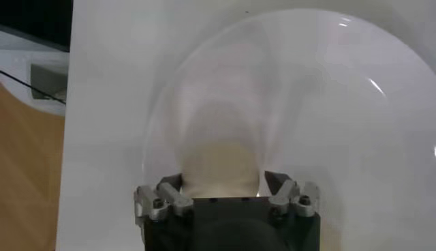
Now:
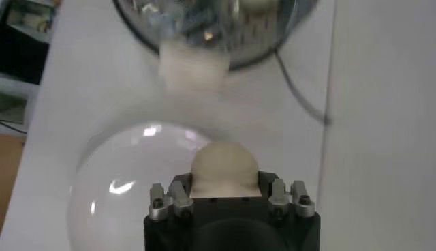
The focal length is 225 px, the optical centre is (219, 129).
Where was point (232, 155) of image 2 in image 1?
moved
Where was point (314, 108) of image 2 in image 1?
out of view
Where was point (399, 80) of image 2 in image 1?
out of view
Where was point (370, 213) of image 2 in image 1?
out of view
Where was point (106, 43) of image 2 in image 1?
out of view
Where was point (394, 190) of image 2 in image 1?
out of view
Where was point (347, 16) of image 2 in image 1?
out of view
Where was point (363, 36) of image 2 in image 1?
out of view
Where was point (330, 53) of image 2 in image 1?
out of view
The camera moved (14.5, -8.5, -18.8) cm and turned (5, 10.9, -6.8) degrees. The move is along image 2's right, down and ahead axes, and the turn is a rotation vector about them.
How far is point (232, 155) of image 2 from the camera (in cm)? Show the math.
Same point in image 1: it moved, so can't triangulate
Depth by eye: about 23.8 cm
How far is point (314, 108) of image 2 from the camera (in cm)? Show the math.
Same point in image 1: out of view, so can't triangulate
Depth by eye: about 51.6 cm
